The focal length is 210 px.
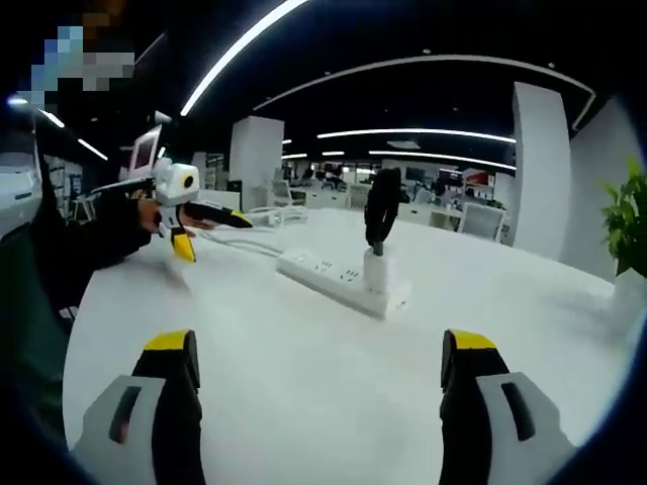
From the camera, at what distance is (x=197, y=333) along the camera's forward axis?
16.7 cm

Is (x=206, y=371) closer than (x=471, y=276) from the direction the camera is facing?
Yes

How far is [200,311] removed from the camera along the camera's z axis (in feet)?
0.667

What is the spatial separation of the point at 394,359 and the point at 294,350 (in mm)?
94

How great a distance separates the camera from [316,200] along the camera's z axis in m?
3.196

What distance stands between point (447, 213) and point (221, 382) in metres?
2.312

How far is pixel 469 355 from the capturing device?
0.070 metres

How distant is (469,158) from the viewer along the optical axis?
4.018 metres

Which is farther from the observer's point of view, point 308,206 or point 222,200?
point 308,206

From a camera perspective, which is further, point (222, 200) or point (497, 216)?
point (222, 200)

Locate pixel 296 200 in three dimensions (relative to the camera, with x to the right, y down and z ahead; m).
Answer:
(-0.420, -0.706, 3.495)

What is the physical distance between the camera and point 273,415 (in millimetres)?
103

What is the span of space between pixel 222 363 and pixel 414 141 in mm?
5600

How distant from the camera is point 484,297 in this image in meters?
0.311

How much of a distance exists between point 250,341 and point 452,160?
5.820m

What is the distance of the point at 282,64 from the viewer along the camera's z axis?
2.301 m

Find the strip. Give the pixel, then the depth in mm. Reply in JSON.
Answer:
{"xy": [334, 279], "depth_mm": 290}

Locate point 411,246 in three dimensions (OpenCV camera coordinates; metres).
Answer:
(0.253, 0.009, 0.566)
